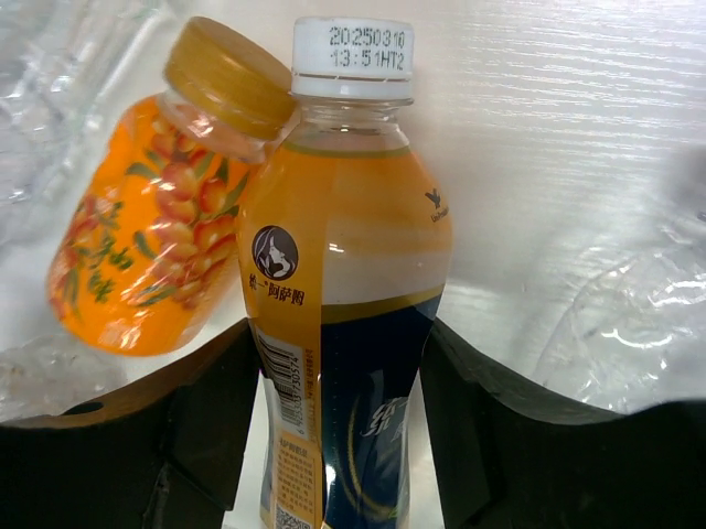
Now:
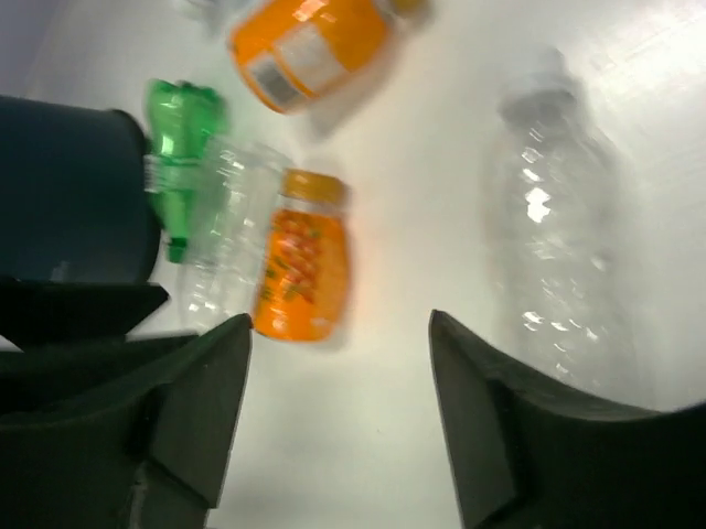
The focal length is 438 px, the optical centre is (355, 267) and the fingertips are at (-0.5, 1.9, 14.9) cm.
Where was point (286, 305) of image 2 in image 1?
[142, 313]
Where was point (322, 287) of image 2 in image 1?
[215, 286]
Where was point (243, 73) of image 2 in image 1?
out of view
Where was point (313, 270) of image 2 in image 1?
[210, 266]
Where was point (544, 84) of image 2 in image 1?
out of view
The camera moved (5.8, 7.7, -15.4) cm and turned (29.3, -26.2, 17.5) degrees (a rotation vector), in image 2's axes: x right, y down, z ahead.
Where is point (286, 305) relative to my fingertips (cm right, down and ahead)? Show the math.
In image 1: (142, 313)
Lens distortion: small
Corrected for the turn = (142, 313) rotated by (-29.3, 26.2, -17.5) degrees = (400, 601)
Parallax in y = 601 - 305 = 296 px
Pixels from centre = 601 - 267 = 334 px
Depth = (focal length · move down - pixels from centre · move ahead) / parallax = (438 · 7.7 - 334 · (-15.4)) / 296 = (3372.6 - (-5143.6)) / 296 = 8516.2 / 296 = 28.8 cm
Right of the camera = (x - centre x) · depth / focal length = (286 - 355) · 28.8 / 438 = -4.5 cm
Down from the camera = (y - centre y) · depth / focal length = (305 - 267) · 28.8 / 438 = 2.5 cm
From the fingertips = (right, down, depth) - fingertips = (-4.5, 2.5, 28.8) - (-0.5, 1.9, 14.9) = (-4.0, 0.6, 13.9) cm
Between the fingers? no
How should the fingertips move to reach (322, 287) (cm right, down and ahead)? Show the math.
In image 1: (215, 286)
Lens distortion: small
Corrected for the turn = (215, 286) rotated by (-29.3, 26.2, -17.5) degrees = (469, 551)
Parallax in y = 551 - 287 = 264 px
Pixels from centre = 551 - 267 = 284 px
Depth = (focal length · move down - pixels from centre · move ahead) / parallax = (438 · 7.7 - 284 · (-15.4)) / 264 = (3372.6 - (-4373.6)) / 264 = 7746.2 / 264 = 29.3 cm
Right of the camera = (x - centre x) · depth / focal length = (322 - 355) · 29.3 / 438 = -2.2 cm
Down from the camera = (y - centre y) · depth / focal length = (287 - 267) · 29.3 / 438 = 1.3 cm
From the fingertips = (right, down, depth) - fingertips = (-2.2, 1.3, 29.3) - (-0.5, 1.9, 14.9) = (-1.7, -0.6, 14.4) cm
Between the fingers? no
